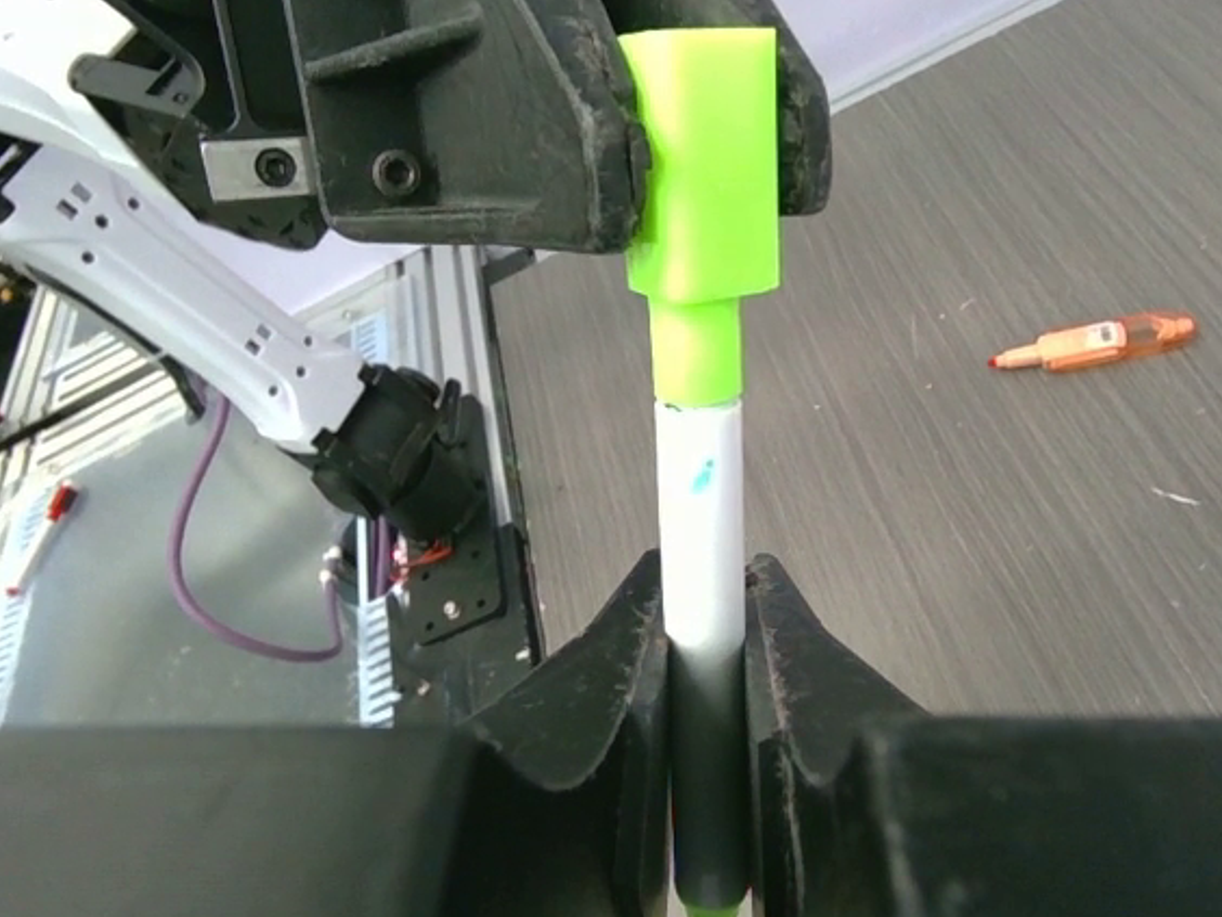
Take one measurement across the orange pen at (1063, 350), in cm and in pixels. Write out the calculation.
True span: about 11.7 cm
Edge pixels: (989, 365), (1195, 324)
Span in the image = sqrt((1195 - 989)^2 + (365 - 324)^2) = 210 px
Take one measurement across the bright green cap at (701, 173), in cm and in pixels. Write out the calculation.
True span: about 3.4 cm
Edge pixels: (698, 31), (708, 404)
Span in the image = sqrt((708 - 698)^2 + (404 - 31)^2) = 373 px
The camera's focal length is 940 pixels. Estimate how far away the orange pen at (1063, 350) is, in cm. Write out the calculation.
Distance from the camera = focal length * true span / span in the image = 940 * 11.7 / 210 = 52.4 cm
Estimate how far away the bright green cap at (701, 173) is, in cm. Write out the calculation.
Distance from the camera = focal length * true span / span in the image = 940 * 3.4 / 373 = 8.6 cm
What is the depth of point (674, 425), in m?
0.096
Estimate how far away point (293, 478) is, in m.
0.765
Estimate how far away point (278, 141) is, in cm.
14.1
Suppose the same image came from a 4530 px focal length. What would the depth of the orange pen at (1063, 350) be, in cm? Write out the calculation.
Distance from the camera = focal length * true span / span in the image = 4530 * 11.7 / 210 = 252.4 cm
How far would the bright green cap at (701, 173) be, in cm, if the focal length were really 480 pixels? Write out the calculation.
Distance from the camera = focal length * true span / span in the image = 480 * 3.4 / 373 = 4.4 cm
